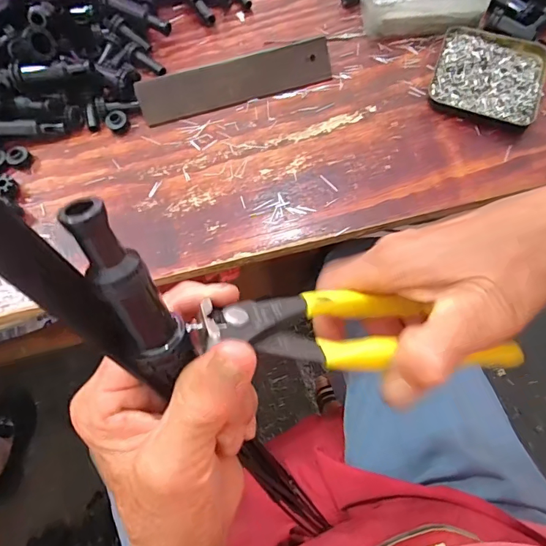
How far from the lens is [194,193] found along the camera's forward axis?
378mm

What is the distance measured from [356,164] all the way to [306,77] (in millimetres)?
103

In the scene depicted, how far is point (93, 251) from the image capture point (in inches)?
5.44

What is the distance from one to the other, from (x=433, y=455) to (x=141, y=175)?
1.222 ft

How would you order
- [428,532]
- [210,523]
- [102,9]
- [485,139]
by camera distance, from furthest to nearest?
1. [102,9]
2. [485,139]
3. [428,532]
4. [210,523]

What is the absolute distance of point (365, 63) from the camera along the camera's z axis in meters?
0.413

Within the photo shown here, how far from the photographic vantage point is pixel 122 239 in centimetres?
36.3

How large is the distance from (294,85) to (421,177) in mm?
148

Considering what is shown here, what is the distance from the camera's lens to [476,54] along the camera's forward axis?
39.8 cm

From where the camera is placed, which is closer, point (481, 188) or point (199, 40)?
point (481, 188)

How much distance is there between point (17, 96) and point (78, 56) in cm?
6.8

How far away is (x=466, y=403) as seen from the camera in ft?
1.311

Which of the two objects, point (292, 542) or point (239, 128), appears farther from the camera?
point (292, 542)

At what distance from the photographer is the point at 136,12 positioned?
419 mm

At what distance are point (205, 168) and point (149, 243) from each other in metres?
0.083

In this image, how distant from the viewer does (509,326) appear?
0.563 feet

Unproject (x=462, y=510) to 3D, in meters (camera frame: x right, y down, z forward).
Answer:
(0.171, 0.215, 0.369)

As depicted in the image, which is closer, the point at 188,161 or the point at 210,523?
the point at 210,523

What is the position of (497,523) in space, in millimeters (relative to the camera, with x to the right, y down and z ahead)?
(192, 215, 348)

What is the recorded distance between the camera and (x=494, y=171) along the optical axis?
36.4 cm

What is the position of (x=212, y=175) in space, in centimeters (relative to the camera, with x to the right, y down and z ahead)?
(-5.2, -8.3, 38.3)

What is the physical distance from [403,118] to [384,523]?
36.7cm

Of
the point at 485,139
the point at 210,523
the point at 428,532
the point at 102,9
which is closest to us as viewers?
the point at 210,523
